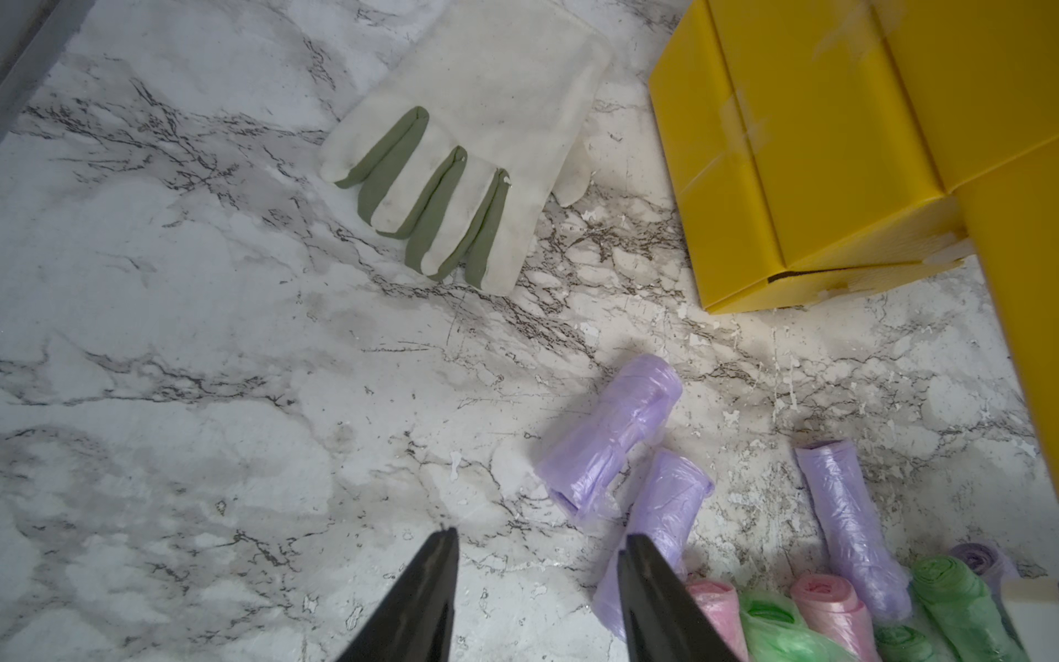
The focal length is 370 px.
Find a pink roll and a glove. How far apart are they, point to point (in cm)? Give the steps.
Pink roll: at (833, 610), depth ~ 22.8 cm
Glove: at (454, 143), depth ~ 25.8 cm
Gap across the image ~ 37.2 cm
Depth gap = 25.8 - 22.8 = 3.0 cm
Distance = sqrt(gap across the image**2 + depth gap**2) = sqrt(37.2**2 + 3.0**2) = 37.3 cm
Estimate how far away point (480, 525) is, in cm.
21.6
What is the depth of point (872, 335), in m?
0.329
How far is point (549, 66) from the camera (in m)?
0.300
